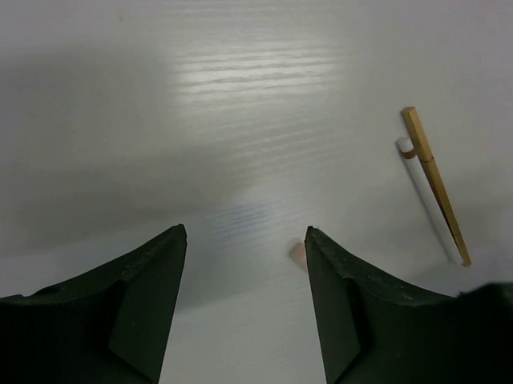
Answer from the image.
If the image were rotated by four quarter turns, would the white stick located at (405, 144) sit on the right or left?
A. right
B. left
A
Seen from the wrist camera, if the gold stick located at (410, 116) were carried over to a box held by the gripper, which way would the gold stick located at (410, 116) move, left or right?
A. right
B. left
B
